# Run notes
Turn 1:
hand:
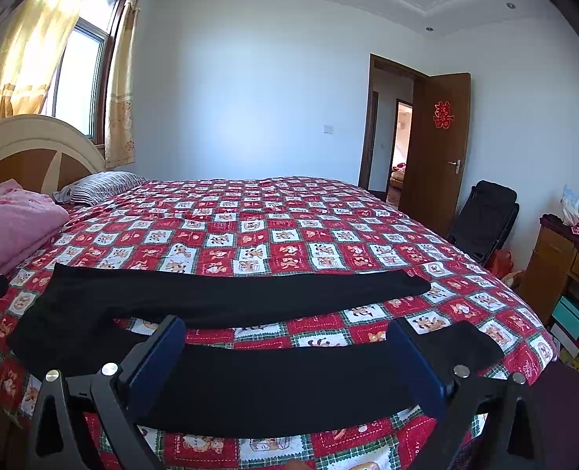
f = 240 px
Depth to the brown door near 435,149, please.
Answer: Approx. 2.37 m.
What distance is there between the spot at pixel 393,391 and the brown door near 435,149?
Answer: Approx. 2.94 m.
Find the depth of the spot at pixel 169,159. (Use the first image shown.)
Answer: Approx. 2.24 m.
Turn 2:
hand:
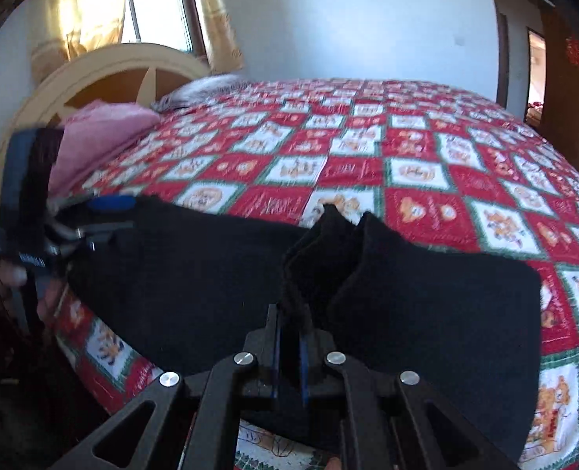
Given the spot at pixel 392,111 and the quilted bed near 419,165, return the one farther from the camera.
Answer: The spot at pixel 392,111.
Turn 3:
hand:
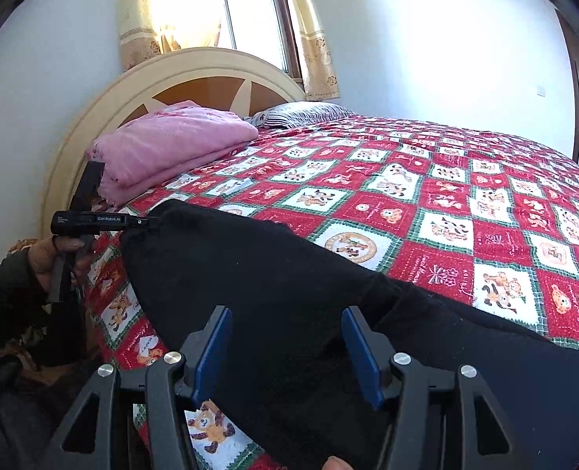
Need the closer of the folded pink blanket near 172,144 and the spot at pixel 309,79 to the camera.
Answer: The folded pink blanket near 172,144.
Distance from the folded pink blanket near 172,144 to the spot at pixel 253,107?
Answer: Approx. 0.89 m.
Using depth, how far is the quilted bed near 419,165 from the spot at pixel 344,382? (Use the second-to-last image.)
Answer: Approx. 0.32 m.
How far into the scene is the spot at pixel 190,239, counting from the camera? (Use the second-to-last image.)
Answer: Approx. 0.23 m.
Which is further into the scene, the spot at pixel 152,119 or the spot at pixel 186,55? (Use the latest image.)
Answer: The spot at pixel 186,55.
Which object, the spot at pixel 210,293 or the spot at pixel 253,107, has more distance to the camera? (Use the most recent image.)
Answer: The spot at pixel 253,107.
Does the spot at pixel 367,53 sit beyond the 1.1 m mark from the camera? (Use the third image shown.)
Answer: Yes.
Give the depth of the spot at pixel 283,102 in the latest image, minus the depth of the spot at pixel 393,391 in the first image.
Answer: 1.24 m.
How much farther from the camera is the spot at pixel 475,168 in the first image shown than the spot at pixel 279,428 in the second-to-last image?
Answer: 1.82 m.
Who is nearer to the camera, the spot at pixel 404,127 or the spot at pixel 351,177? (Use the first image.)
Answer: The spot at pixel 351,177.
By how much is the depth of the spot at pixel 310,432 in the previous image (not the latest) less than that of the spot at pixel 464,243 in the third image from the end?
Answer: 1.75 m.
